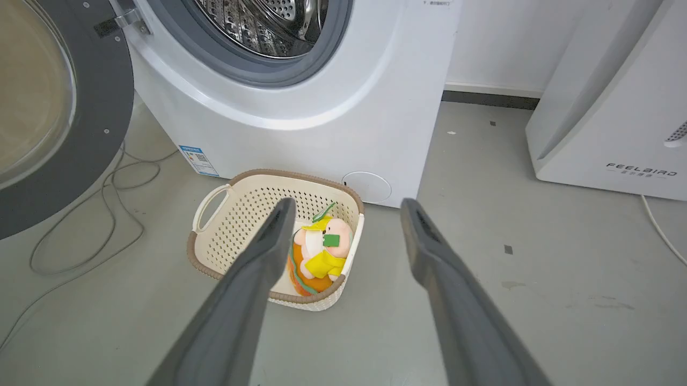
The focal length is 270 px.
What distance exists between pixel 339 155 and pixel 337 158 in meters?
0.012

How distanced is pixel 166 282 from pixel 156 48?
0.483m

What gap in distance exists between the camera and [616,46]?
1.393 feet

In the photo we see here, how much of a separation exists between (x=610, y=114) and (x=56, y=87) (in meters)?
0.922

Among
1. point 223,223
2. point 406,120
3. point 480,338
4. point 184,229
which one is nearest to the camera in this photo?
point 480,338

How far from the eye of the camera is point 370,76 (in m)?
0.399

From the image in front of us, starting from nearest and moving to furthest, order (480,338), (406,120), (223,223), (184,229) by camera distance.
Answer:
(480,338) < (406,120) < (223,223) < (184,229)

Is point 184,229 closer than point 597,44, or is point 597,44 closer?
point 597,44

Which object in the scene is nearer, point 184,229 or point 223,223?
point 223,223

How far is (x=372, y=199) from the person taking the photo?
61.3 centimetres

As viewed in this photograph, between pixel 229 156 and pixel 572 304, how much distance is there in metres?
0.789

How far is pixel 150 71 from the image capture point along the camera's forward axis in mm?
492

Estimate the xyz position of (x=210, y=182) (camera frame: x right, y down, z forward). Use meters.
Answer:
(-0.385, -0.022, 0.771)

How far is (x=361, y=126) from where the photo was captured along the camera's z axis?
0.458 metres

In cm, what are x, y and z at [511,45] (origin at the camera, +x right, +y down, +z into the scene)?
(47.9, -40.8, 73.2)

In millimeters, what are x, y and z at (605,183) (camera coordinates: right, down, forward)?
(626, -14, 606)

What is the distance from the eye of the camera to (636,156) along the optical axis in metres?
0.524

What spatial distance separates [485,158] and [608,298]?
40.7 centimetres

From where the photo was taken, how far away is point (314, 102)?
1.527ft

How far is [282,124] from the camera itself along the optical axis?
0.515m

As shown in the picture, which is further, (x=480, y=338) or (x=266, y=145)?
(x=266, y=145)

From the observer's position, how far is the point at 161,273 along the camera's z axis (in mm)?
601

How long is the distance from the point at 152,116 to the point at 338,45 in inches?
39.05
